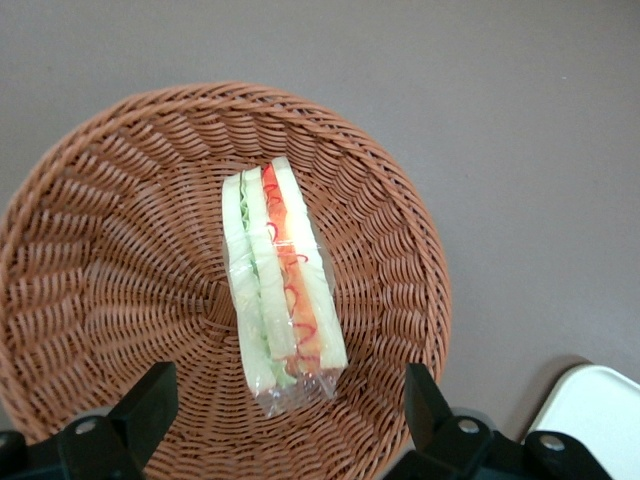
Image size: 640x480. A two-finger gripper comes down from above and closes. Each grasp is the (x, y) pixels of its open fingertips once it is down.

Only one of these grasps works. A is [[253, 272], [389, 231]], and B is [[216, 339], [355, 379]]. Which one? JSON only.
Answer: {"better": "B", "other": "finger_hits_object"}

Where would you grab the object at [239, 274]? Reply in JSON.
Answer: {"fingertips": [[204, 291], [344, 247]]}

